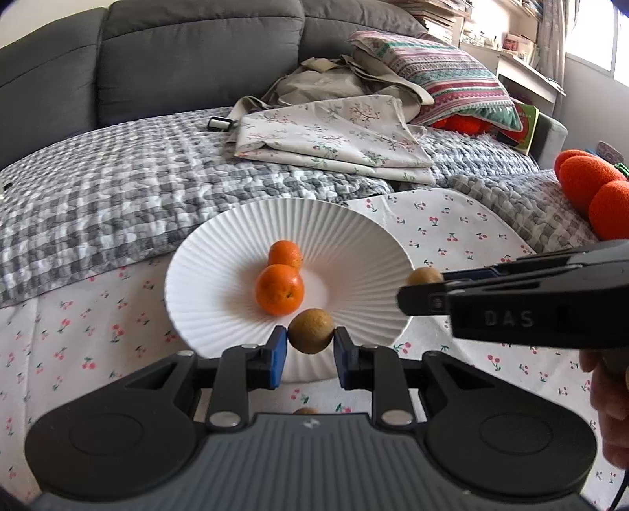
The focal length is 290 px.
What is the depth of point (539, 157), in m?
0.615
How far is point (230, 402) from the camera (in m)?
0.067
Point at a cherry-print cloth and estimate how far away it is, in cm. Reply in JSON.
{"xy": [68, 341], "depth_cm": 20.6}
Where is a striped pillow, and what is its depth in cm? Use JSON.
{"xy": [462, 87], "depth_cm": 49.0}
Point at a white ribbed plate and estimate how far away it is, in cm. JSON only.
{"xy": [354, 268], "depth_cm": 28.2}
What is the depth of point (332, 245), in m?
0.302
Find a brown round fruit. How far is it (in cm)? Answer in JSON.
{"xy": [311, 329], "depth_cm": 14.2}
